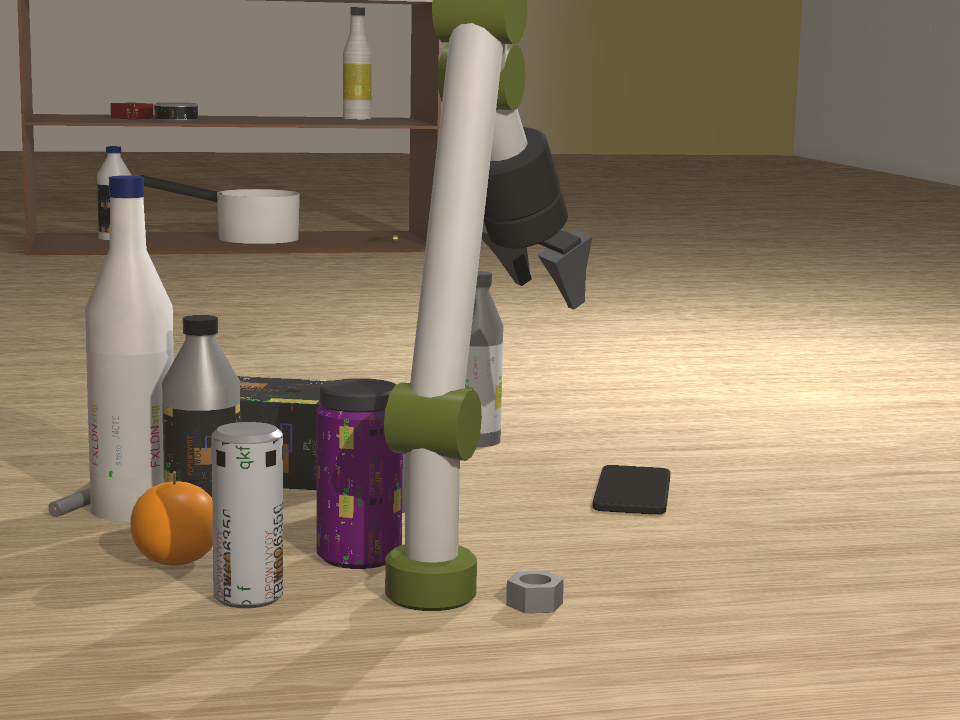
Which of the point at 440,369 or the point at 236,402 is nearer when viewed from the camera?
the point at 440,369

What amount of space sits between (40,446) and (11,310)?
86.0cm

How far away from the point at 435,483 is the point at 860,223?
115.27 inches

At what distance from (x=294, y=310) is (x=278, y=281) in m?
0.305

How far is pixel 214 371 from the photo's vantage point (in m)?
1.376

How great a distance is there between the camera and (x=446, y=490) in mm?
1214

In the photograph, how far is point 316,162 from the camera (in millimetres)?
5460

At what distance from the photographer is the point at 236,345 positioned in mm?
2237

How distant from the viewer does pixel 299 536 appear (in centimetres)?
139.3

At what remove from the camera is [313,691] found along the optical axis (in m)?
1.065

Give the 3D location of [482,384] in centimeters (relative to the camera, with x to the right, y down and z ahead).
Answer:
(0.3, 2.6, 169.6)

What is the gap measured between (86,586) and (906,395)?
3.723 feet

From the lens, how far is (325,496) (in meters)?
1.304

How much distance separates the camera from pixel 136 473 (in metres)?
1.418

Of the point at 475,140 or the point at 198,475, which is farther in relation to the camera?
the point at 198,475

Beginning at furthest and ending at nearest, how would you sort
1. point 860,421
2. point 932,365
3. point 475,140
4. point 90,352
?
1. point 932,365
2. point 860,421
3. point 90,352
4. point 475,140

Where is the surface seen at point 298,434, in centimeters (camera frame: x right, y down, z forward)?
(-17.2, 7.1, 152.6)
